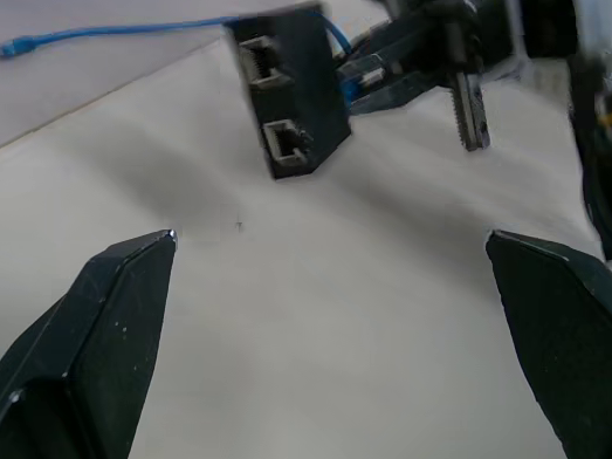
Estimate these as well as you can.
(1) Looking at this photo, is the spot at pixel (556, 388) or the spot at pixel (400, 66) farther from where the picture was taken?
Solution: spot at pixel (400, 66)
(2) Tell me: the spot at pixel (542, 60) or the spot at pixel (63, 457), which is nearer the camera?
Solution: spot at pixel (63, 457)
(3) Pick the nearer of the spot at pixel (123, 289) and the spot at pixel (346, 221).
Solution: spot at pixel (123, 289)
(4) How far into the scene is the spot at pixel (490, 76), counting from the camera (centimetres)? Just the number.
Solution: 22.1
